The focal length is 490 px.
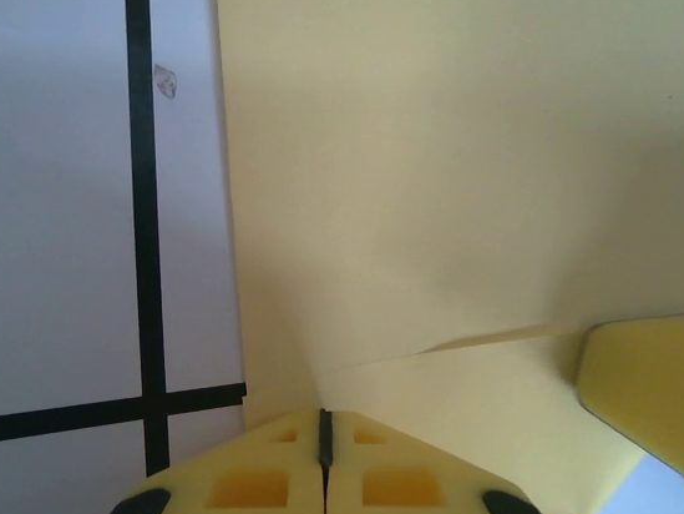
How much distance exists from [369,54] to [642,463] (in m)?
0.127

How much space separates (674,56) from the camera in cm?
13.8

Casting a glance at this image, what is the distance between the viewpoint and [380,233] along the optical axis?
0.101 meters

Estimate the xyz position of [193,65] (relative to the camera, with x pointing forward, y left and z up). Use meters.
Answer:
(0.085, 0.026, 0.034)

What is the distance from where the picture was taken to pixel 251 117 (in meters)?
0.090

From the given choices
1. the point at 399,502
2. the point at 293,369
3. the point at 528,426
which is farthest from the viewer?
the point at 528,426

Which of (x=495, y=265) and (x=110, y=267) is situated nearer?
(x=110, y=267)

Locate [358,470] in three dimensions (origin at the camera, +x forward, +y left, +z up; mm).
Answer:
(70, -2, -30)

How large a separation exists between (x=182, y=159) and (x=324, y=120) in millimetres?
28

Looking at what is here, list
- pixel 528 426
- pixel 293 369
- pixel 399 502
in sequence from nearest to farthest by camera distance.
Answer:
pixel 399 502
pixel 293 369
pixel 528 426

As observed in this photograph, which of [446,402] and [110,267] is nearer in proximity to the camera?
[110,267]

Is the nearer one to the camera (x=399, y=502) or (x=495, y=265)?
(x=399, y=502)

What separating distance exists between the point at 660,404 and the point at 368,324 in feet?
0.174

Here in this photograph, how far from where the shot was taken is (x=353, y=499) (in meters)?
0.062

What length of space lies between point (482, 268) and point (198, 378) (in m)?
0.065

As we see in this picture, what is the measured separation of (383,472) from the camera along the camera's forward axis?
7.1 centimetres

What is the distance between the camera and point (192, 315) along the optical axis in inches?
3.39

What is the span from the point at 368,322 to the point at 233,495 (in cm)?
4.2

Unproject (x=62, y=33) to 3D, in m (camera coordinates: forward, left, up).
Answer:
(0.077, 0.045, 0.036)

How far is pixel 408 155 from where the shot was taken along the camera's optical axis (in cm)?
10.4

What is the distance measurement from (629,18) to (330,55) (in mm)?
88

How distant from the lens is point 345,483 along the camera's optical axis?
0.066 m

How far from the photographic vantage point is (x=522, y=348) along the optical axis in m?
0.117
